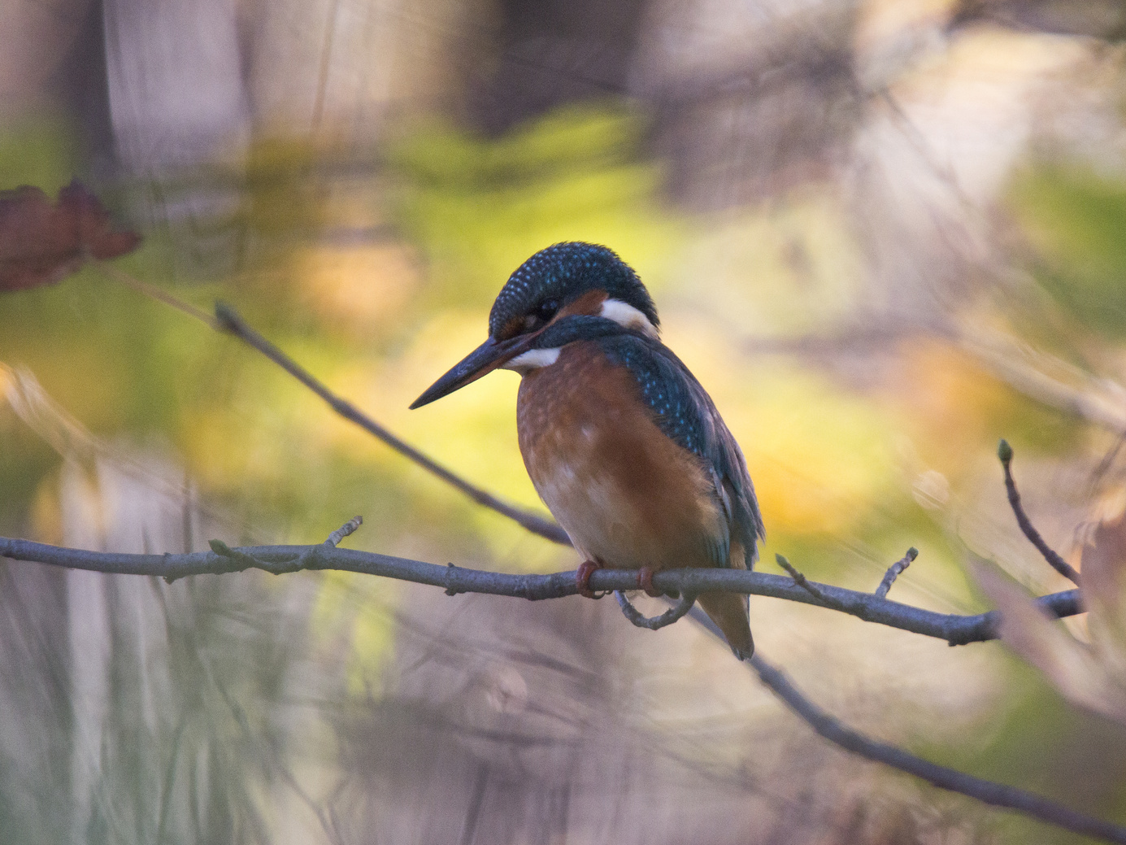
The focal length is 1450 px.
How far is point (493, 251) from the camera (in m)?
0.490
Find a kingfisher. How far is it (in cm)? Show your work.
Pixel: (616, 428)
Edge pixels: (522, 266), (751, 653)
Apparent size = √((751 - 522)² + (653 - 266)²) = 450 px
Real size ≈ 13.2 cm
Depth = focal length × real size / apparent size = 1450 × 13.2 / 450 = 42.5 cm
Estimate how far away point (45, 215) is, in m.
0.367
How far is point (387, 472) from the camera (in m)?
0.479
